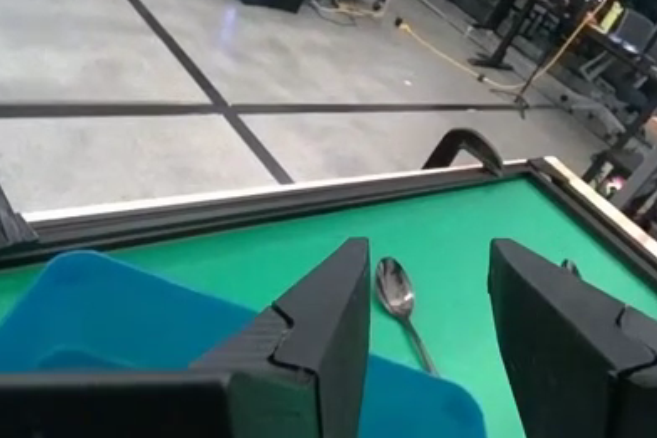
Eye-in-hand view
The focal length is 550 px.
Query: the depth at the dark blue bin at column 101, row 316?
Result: 29.2cm
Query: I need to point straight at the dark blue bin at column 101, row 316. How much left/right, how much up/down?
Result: 16.2cm to the left, then 12.0cm down
